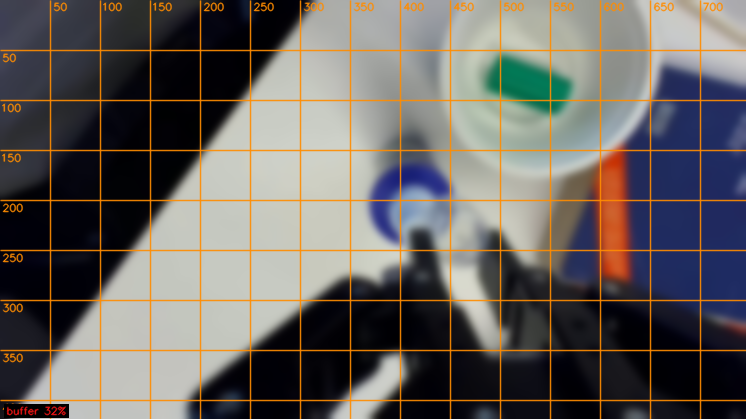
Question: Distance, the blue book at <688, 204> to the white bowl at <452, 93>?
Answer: 21.5 centimetres.

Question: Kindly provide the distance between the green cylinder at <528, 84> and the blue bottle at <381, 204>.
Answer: 17.0 centimetres.

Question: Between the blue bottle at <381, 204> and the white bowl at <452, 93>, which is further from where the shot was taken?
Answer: The white bowl.

